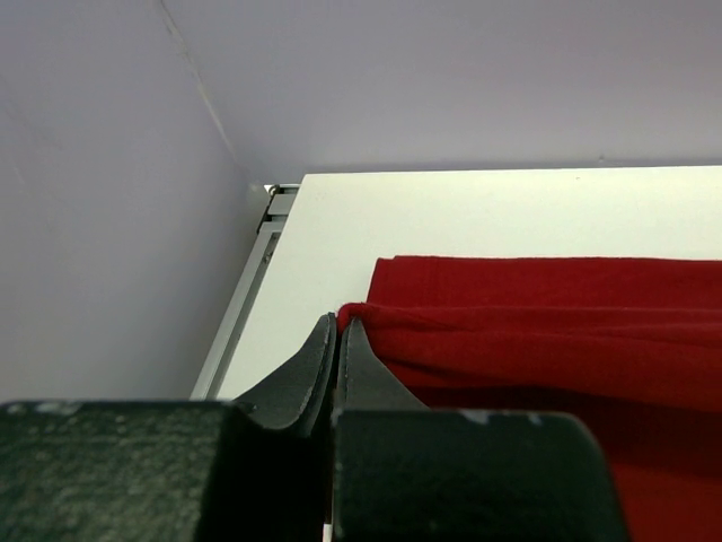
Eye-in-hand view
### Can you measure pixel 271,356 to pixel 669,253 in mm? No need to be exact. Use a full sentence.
The direct distance between pixel 271,356 and pixel 669,253 works out to 221 millimeters.

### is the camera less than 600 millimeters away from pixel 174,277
yes

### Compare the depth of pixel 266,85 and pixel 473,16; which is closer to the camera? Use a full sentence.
Comparing pixel 266,85 with pixel 473,16, the nearer to the camera is pixel 473,16.

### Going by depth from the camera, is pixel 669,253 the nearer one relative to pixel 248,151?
yes

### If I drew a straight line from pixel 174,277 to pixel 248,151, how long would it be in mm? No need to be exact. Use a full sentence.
The segment joining pixel 174,277 and pixel 248,151 has a length of 114 millimeters.

